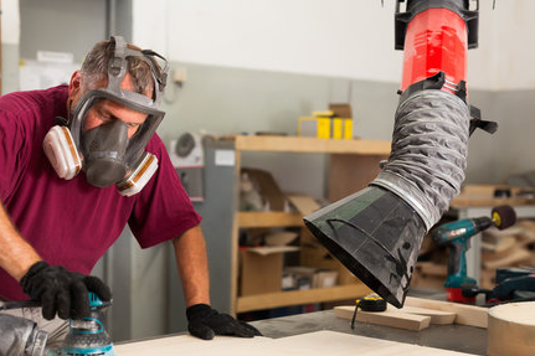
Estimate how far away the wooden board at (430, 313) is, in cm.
221.9
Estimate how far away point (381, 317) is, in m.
2.168
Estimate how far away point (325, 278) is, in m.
4.689
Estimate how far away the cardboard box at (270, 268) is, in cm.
441.0
